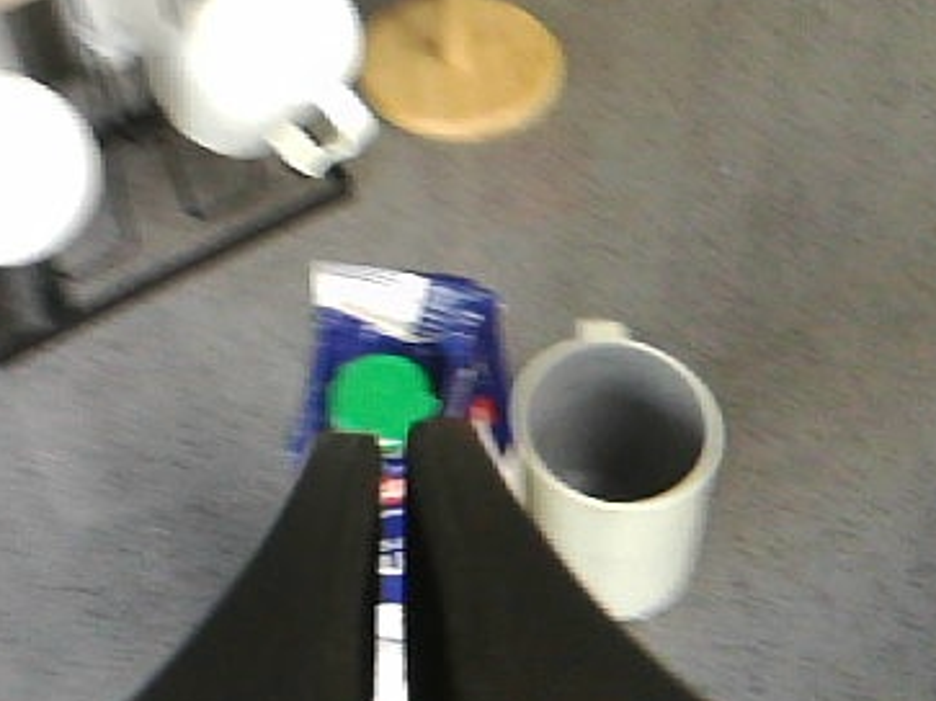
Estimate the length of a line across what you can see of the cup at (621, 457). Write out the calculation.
True size ≈ 11.0 cm
Opposite edges: (539, 354), (698, 553)
Apparent size = √((698 − 539)² + (553 − 354)²) = 255 px
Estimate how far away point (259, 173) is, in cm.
75.8
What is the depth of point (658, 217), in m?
0.726
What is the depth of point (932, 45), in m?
0.804
